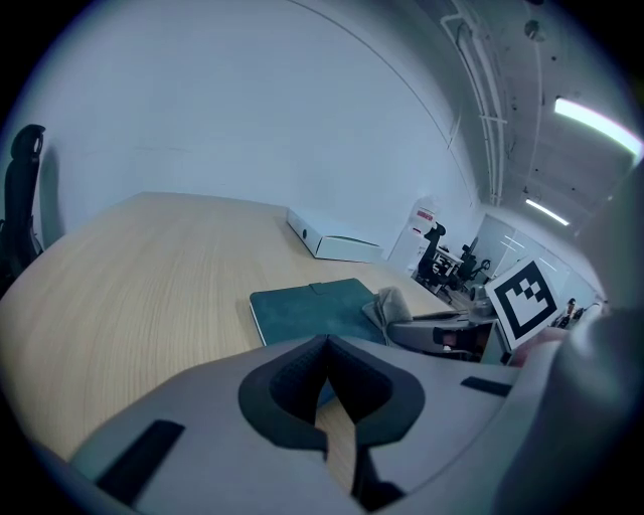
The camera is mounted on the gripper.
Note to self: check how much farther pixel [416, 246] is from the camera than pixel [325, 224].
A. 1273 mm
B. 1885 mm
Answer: A.
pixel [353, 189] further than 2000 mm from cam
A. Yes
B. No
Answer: B.
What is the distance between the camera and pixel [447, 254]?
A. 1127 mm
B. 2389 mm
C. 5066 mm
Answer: B.
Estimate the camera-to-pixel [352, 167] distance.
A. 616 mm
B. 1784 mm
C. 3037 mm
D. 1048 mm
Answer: D.
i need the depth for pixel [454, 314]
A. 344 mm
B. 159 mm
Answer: B.
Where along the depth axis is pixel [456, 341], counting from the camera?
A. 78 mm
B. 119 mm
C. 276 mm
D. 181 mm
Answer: B.
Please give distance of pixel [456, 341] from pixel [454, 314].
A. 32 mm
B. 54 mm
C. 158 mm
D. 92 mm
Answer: B.
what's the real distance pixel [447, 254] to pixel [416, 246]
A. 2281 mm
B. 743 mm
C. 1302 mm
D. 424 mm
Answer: C.
